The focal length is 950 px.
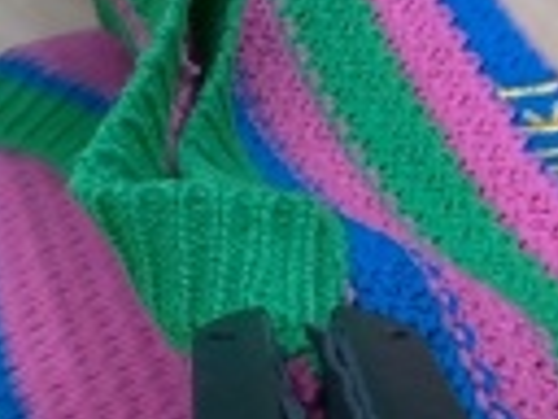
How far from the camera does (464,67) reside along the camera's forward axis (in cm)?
19.0

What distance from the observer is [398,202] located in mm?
172

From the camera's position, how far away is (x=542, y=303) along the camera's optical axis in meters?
0.151

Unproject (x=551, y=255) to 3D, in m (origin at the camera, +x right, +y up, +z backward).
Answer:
(0.045, -0.008, -0.161)

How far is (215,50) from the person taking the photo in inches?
6.53

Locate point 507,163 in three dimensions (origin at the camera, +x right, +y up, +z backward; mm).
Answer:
(41, 8, -175)

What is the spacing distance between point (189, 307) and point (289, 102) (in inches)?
2.89

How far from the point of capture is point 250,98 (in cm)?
18.8

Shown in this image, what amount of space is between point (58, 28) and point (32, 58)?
21 mm

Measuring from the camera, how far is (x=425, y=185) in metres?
0.174

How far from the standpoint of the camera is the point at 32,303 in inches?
6.85

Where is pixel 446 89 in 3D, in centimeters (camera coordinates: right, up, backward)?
(3.2, 2.2, -18.7)

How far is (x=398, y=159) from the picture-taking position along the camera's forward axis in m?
0.178

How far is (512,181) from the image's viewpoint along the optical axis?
173mm
